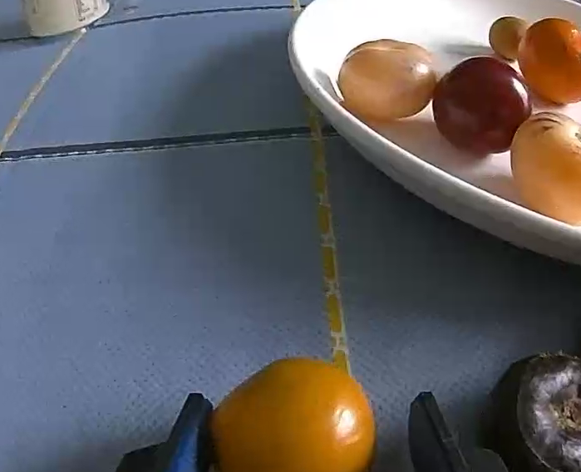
How far back from the lens is the spot at (155, 317)? (Unit: cm) Answer: 16.2 cm.
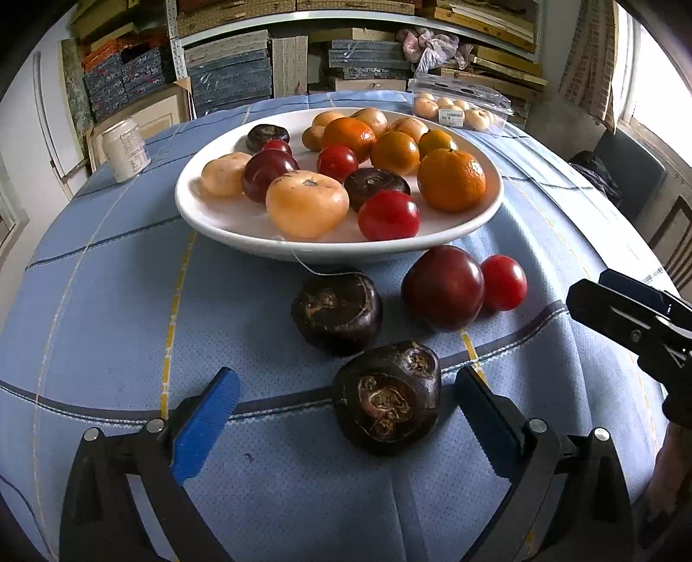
How far back from the lens is the spot at (446, 91)? (Unit: cm) Answer: 35.0 cm.
